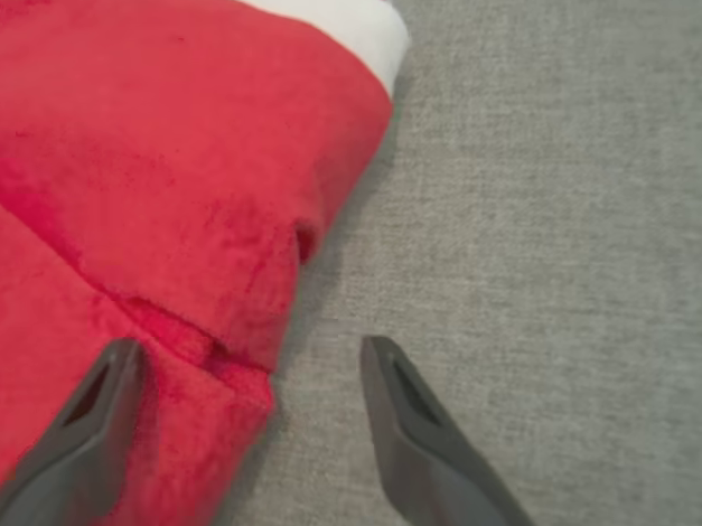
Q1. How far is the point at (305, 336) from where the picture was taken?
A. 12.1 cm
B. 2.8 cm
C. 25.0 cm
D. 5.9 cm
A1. A. 12.1 cm

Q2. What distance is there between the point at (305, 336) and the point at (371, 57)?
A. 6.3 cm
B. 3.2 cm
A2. A. 6.3 cm

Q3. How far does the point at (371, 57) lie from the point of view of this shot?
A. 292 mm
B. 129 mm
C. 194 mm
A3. B. 129 mm

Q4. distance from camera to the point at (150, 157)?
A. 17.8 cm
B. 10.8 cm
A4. B. 10.8 cm

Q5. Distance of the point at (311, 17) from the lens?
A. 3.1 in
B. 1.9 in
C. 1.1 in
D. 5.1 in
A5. D. 5.1 in

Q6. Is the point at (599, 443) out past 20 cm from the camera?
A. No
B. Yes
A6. A. No

